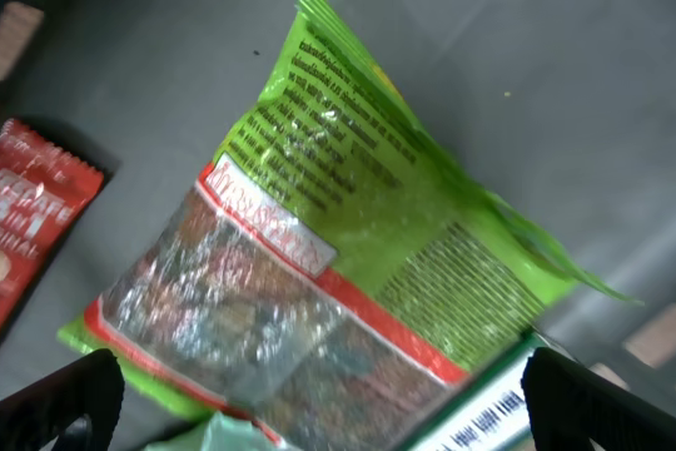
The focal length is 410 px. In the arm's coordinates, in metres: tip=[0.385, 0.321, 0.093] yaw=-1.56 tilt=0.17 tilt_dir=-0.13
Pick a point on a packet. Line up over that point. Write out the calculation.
Packet: pixel (342, 276)
Going straight down, the gripper lands at: (319, 286)
Offset right in the picture ~ 0.007 m
Offset up in the picture ~ 0.004 m
Picture right, in the arm's axes = (cos(yaw), sin(yaw)) = (cos(-1.56), sin(-1.56)) = (0.011, -1.000)
Picture up, in the arm's axes = (-sin(yaw), cos(yaw)) = (1.000, 0.011)
Move = offset right * picture right + offset up * picture up = 0.007 * (0.011, -1.000) + 0.004 * (1.000, 0.011) = (0.004, -0.007) m
New position = tip + move = (0.385, 0.321) + (0.004, -0.007) = (0.389, 0.314) m
Length of the move = sqrt(0.004**2 + (-0.007)**2) = 0.008 m
Lined up already (within 0.02 m)? 0.008 < 0.02, so yes
